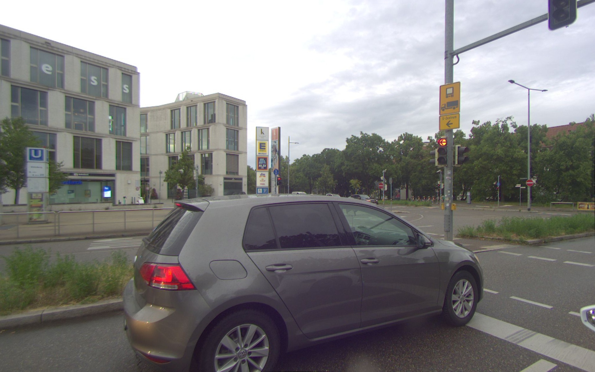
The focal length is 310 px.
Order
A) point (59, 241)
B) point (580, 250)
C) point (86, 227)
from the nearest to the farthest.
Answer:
point (580, 250) < point (59, 241) < point (86, 227)

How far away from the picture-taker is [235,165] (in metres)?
51.6

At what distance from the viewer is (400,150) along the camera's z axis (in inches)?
2823

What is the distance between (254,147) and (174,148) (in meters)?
21.6

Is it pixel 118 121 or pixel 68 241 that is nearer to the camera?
pixel 68 241

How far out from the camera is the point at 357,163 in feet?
199

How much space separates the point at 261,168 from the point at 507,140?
3814 centimetres

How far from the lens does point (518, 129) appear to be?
53.5 m

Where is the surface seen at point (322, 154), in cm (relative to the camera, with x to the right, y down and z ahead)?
(544, -774, 7227)

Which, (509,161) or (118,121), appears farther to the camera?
(509,161)

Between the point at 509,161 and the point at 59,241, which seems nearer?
the point at 59,241

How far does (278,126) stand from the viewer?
39371 mm

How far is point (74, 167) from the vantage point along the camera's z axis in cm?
3266

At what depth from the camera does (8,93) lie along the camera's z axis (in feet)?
93.7

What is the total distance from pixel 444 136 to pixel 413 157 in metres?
7.94

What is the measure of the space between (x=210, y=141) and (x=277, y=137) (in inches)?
578

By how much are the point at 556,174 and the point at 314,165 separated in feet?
150

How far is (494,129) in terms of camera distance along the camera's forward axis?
1920 inches

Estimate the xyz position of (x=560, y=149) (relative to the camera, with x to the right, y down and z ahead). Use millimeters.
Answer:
(35799, -5147, 41909)

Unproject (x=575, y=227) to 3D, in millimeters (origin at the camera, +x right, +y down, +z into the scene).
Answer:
(11025, 1492, 12186)

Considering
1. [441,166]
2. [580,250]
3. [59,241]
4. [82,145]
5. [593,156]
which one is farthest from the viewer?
[441,166]

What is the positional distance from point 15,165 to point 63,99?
1466cm

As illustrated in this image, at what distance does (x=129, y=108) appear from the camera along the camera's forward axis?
37.2m
